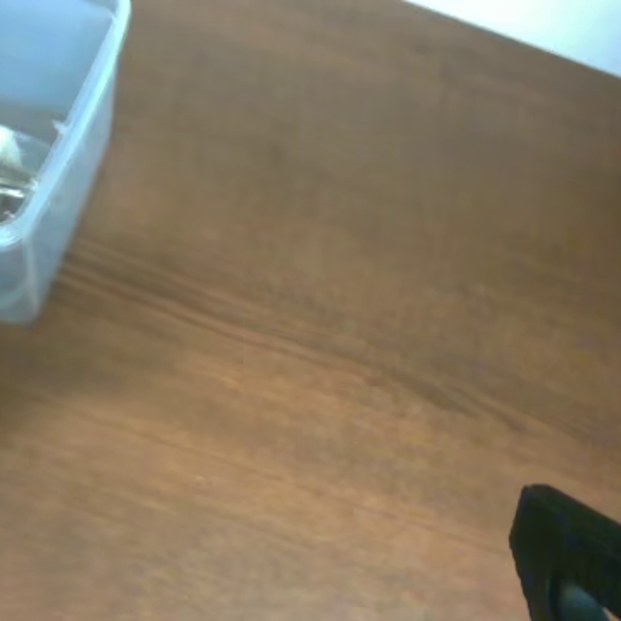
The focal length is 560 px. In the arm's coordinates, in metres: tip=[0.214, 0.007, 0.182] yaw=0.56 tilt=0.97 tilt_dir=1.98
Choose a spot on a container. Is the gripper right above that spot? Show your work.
Container: at (14, 59)
Where the gripper would land: (151, 590)
Error right in the picture ≈ -0.114 m
Error up in the picture ≈ 0.296 m
Picture right, in the arm's axes = (cos(yaw), sin(yaw)) = (cos(0.56), sin(0.56)) = (0.847, 0.531)
Picture up, in the arm's axes = (-sin(yaw), cos(yaw)) = (-0.531, 0.847)
Move = error right * picture right + error up * picture up = -0.114 * (0.847, 0.531) + 0.296 * (-0.531, 0.847) = (-0.254, 0.190) m
Goal = tip + move = (0.214, 0.007) + (-0.254, 0.190) = (-0.040, 0.197) m
Distance to move = sqrt((-0.254)^2 + 0.190^2) = 0.317 m
Lined up (within 0.02 m)? 0.317 >= 0.02, so no
